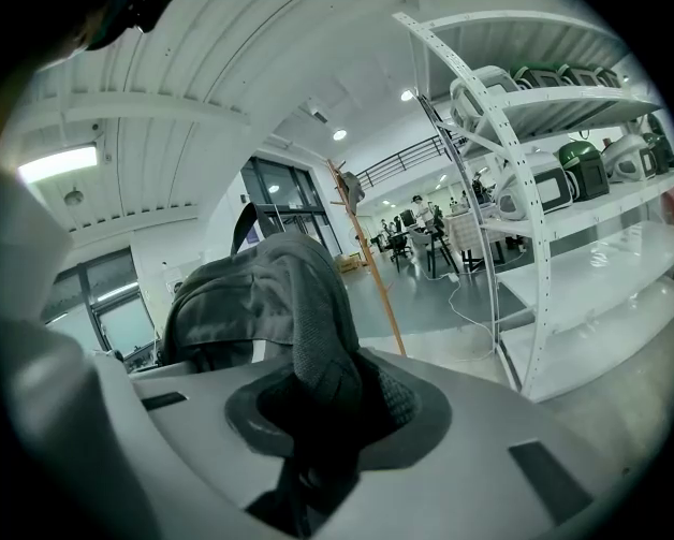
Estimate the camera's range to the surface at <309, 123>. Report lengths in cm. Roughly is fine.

399

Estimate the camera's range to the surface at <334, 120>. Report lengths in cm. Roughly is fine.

413

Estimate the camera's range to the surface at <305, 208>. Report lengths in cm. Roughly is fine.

522

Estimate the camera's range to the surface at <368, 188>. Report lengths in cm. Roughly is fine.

605

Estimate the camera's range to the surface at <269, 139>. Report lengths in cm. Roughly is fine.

377

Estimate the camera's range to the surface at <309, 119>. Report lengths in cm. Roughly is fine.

383

